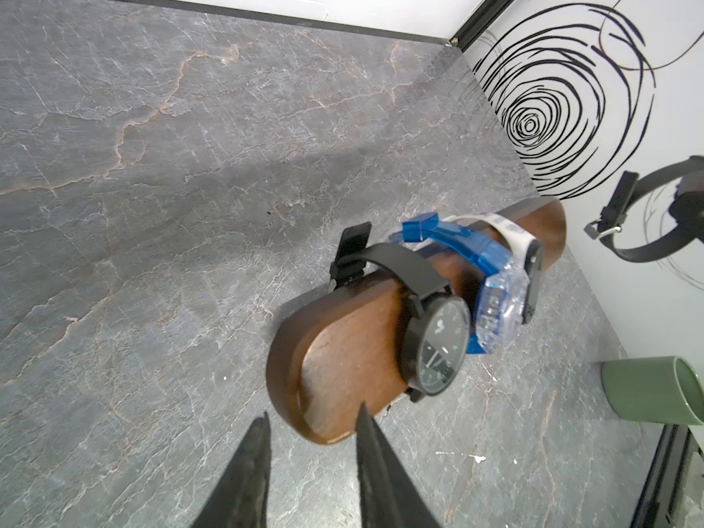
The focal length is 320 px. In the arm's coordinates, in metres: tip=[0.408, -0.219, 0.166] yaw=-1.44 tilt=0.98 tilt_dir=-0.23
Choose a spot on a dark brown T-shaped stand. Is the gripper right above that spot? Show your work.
Dark brown T-shaped stand: pixel (332, 359)
Spot straight below the gripper: (297, 427)
Error right in the image ≈ 0.010 m
Error up in the image ≈ 0.019 m
Image right, in the arm's axes = (cos(yaw), sin(yaw)) = (cos(-1.44), sin(-1.44)) = (0.130, -0.991)
Image up, in the arm's axes = (-sin(yaw), cos(yaw)) = (0.991, 0.130)
Move = error right * image right + error up * image up = 0.010 * (0.130, -0.991) + 0.019 * (0.991, 0.130) = (0.020, -0.007) m
Target = tip + move = (0.408, -0.219) + (0.020, -0.007) = (0.428, -0.226) m
Distance to move = sqrt(0.020^2 + (-0.007)^2) = 0.021 m
Lined up (within 0.02 m)? 0.021 >= 0.02, so no
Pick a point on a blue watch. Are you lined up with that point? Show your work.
Blue watch: pixel (497, 312)
Spot straight below the gripper: (297, 427)
Error right in the image ≈ 0.088 m
Error up in the image ≈ 0.041 m
Image right, in the arm's axes = (cos(yaw), sin(yaw)) = (cos(-1.44), sin(-1.44)) = (0.130, -0.991)
Image up, in the arm's axes = (-sin(yaw), cos(yaw)) = (0.991, 0.130)
Move = error right * image right + error up * image up = 0.088 * (0.130, -0.991) + 0.041 * (0.991, 0.130) = (0.052, -0.082) m
Target = tip + move = (0.408, -0.219) + (0.052, -0.082) = (0.460, -0.301) m
Distance to move = sqrt(0.052^2 + (-0.082)^2) = 0.097 m
Lined up (within 0.02 m)? 0.097 >= 0.02, so no
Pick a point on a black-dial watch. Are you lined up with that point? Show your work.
Black-dial watch: pixel (434, 346)
Spot straight below the gripper: (297, 427)
Error right in the image ≈ 0.055 m
Error up in the image ≈ 0.026 m
Image right, in the arm's axes = (cos(yaw), sin(yaw)) = (cos(-1.44), sin(-1.44)) = (0.130, -0.991)
Image up, in the arm's axes = (-sin(yaw), cos(yaw)) = (0.991, 0.130)
Move = error right * image right + error up * image up = 0.055 * (0.130, -0.991) + 0.026 * (0.991, 0.130) = (0.033, -0.051) m
Target = tip + move = (0.408, -0.219) + (0.033, -0.051) = (0.441, -0.270) m
Distance to move = sqrt(0.033^2 + (-0.051)^2) = 0.061 m
Lined up (within 0.02 m)? 0.061 >= 0.02, so no
